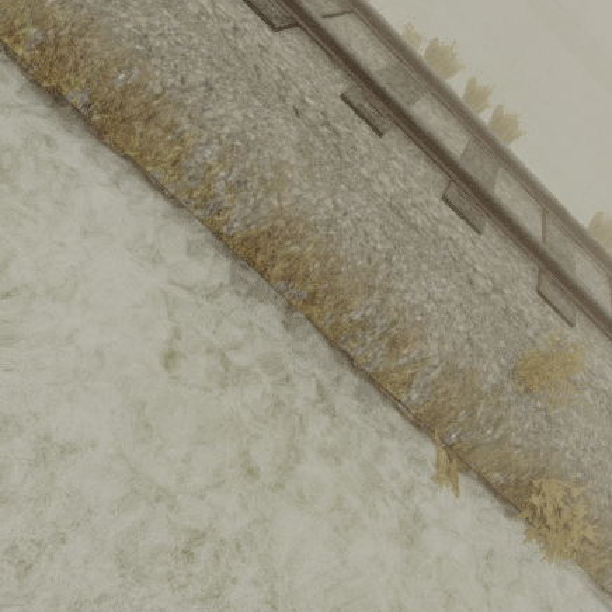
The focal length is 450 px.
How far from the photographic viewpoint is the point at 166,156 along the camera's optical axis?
134 inches

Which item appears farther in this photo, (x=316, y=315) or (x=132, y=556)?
(x=316, y=315)

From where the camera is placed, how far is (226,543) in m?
3.19

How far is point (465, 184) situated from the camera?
4.59m

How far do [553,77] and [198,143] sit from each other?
22.3 metres

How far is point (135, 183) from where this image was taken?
3455 millimetres

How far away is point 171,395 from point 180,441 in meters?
0.33

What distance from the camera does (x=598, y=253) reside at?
5858 millimetres

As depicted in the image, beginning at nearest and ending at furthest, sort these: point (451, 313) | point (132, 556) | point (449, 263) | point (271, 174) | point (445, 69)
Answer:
point (132, 556), point (271, 174), point (451, 313), point (449, 263), point (445, 69)

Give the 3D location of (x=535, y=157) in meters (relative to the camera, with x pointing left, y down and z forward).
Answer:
(-6.37, -4.11, 11.55)

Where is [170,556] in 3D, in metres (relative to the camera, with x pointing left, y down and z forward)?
(0.80, 1.50, 2.99)

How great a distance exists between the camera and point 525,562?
4.00m

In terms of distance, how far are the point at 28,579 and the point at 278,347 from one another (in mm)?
1917

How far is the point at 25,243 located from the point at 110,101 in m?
1.18

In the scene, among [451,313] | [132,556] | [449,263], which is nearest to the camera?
[132,556]

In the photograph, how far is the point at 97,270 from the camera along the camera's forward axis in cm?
348

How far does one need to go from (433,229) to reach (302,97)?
5.63ft

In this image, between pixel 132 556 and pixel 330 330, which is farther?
pixel 330 330

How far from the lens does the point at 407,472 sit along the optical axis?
3841 mm

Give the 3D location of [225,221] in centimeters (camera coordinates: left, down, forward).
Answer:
(61, -67, 349)

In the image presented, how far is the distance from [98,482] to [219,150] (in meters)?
2.34

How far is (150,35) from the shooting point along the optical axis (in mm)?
3381

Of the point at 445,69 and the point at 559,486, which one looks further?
the point at 445,69
